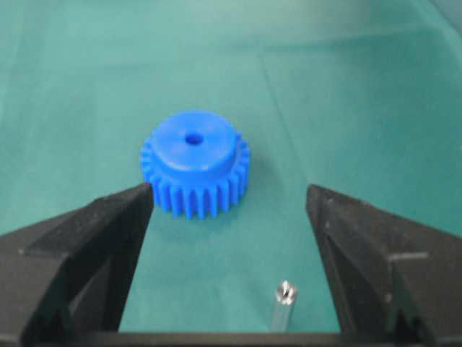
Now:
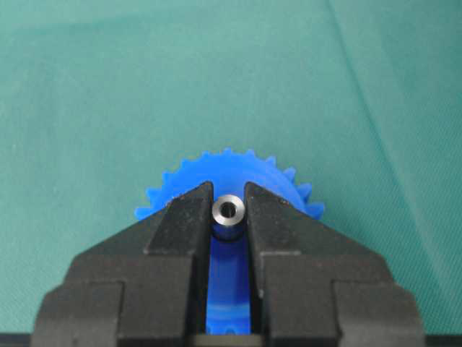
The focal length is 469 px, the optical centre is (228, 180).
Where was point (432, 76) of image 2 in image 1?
[319, 96]
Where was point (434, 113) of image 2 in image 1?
[318, 114]
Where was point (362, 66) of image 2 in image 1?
[278, 90]
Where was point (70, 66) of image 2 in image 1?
[105, 84]
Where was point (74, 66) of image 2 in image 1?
[108, 84]
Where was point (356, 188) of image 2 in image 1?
[270, 147]
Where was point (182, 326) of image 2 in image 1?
on the gripper
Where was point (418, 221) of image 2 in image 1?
[303, 163]
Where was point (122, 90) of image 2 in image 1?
[136, 97]
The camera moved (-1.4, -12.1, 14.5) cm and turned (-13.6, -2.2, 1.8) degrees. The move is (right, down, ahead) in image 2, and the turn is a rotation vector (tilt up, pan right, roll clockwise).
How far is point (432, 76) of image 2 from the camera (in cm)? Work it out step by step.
Same point in image 1: (319, 96)
Lens distortion: small
Without the rotation = (319, 96) rotated by (13.6, 2.2, -1.8) degrees = (341, -31)
Shift in y = -31 - 76 = -107 px
Pixels from centre = -31 - 180 = -211 px
Depth = (focal length × move down - pixels from centre × move ahead) / shift = (469 × (-12.1) - (-211) × 14.5) / (-107) = (-5674.9 - (-3059.5)) / (-107) = -2615.4 / (-107) = 24.4 cm
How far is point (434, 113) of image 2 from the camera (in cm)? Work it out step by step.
Same point in image 1: (318, 114)
Lens distortion: small
Without the rotation = (318, 114) rotated by (13.6, 2.2, -1.8) degrees = (339, -10)
Shift in y = -10 - 113 = -123 px
Pixels from centre = -10 - 180 = -190 px
Depth = (focal length × move down - pixels from centre × move ahead) / shift = (469 × (-12.1) - (-190) × 14.5) / (-123) = (-5674.9 - (-2755)) / (-123) = -2919.9 / (-123) = 23.7 cm
